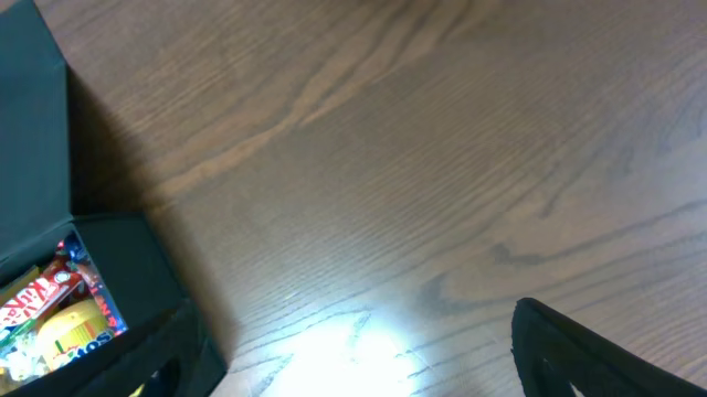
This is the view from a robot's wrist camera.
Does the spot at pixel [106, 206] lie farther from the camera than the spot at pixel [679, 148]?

Yes

